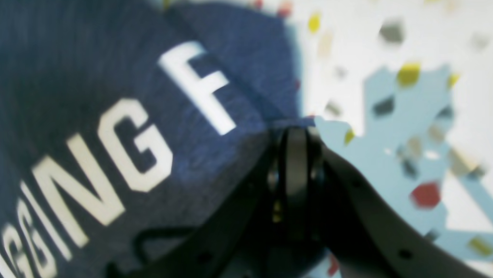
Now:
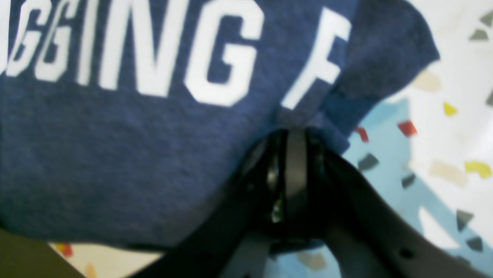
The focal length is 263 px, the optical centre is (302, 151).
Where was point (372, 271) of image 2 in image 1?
on the gripper
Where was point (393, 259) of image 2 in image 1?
on the gripper
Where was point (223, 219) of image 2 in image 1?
on the gripper
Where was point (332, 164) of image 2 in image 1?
on the gripper
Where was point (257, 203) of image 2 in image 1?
on the gripper
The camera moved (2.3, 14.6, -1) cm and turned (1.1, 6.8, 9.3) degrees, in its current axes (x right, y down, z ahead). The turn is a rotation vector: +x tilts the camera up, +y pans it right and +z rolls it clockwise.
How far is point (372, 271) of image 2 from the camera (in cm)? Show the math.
Same point in image 1: it moves with the camera, so can't triangulate
Depth ≈ 6.3 cm
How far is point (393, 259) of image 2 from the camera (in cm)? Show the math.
Same point in image 1: it moves with the camera, so can't triangulate
Depth ≈ 5.6 cm
